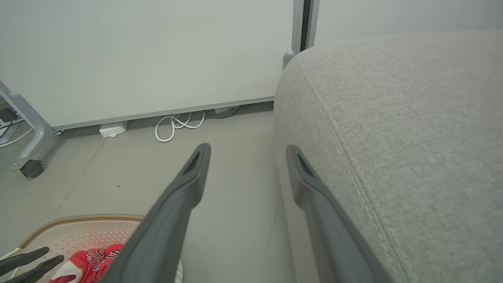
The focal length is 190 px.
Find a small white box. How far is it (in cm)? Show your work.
Position in the image: (112, 128)
Endpoints: (100, 132), (126, 127)
Apparent span = √((126 - 100)² + (132 - 127)²) = 26 px
Real span ≈ 9.9 cm
Depth = focal length · real span / apparent span = 190 · 9.9 / 26 = 72.3 cm
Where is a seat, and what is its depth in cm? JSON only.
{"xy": [412, 137], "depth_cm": 15.1}
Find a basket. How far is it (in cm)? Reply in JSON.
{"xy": [78, 228], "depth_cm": 35.0}
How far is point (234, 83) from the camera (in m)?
0.672
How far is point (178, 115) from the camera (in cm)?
80.6
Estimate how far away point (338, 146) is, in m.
0.183
